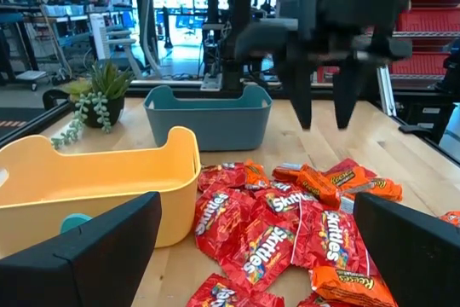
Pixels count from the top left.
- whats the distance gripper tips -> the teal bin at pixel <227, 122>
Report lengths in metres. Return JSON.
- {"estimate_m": 0.325}
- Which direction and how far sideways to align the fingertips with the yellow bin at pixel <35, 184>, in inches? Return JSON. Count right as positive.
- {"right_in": -9.8}
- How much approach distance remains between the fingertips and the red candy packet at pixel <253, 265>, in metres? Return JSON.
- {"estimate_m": 0.105}
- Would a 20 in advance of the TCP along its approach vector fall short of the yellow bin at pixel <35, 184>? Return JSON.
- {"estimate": false}
